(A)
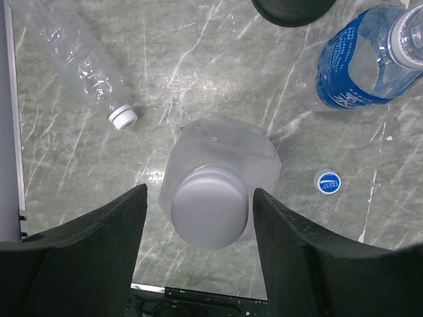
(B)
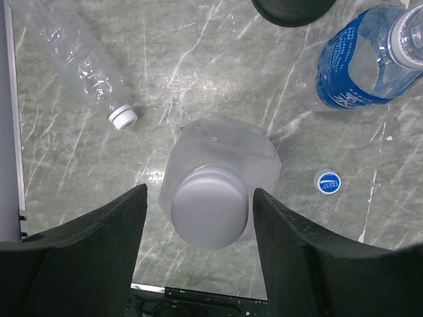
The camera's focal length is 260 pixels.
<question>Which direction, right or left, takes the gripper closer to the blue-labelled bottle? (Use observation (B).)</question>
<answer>Right</answer>
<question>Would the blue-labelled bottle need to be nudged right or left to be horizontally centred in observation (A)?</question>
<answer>Left</answer>
